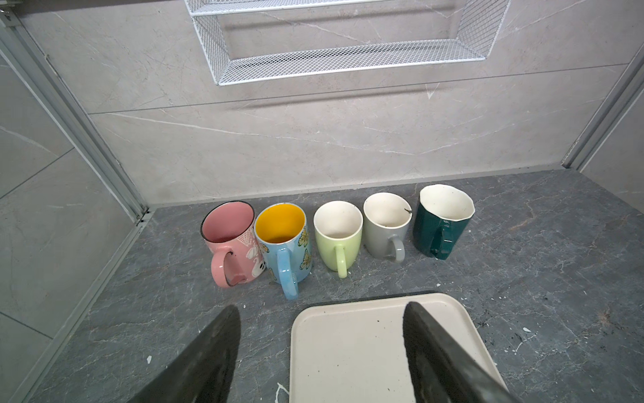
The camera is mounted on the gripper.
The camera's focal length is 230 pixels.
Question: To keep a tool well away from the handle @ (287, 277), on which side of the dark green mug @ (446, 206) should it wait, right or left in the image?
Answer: Right

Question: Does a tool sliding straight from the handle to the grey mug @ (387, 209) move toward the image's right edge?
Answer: Yes

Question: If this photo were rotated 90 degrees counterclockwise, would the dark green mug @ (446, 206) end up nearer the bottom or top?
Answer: Top

